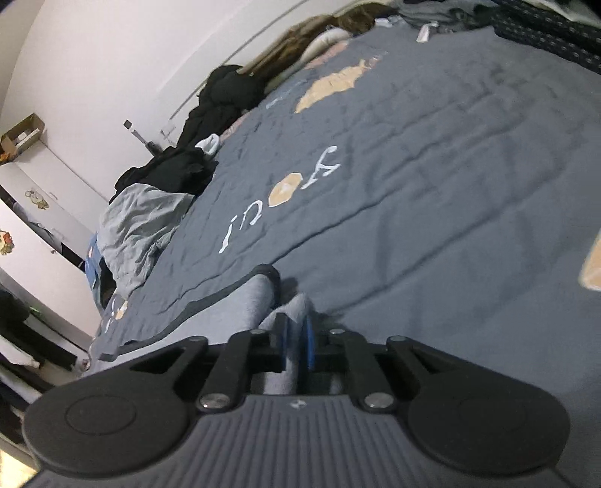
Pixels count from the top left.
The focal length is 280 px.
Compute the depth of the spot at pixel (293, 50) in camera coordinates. approximately 103.5 cm
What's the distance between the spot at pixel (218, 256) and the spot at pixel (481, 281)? approximately 31.9 cm
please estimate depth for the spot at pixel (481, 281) approximately 12.5 cm
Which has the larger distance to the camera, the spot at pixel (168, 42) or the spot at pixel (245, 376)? the spot at pixel (168, 42)
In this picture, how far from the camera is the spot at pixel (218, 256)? approximately 37.0 cm
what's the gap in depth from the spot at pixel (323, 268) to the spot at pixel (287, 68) approximately 86.6 cm
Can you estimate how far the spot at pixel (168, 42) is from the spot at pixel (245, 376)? approximately 192.7 cm
